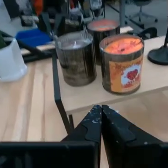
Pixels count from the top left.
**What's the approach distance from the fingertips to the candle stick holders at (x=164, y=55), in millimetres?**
249 millimetres

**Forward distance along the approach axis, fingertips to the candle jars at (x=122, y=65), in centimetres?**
14.7 centimetres

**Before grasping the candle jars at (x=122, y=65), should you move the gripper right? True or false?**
true

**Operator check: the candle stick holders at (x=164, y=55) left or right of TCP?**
right

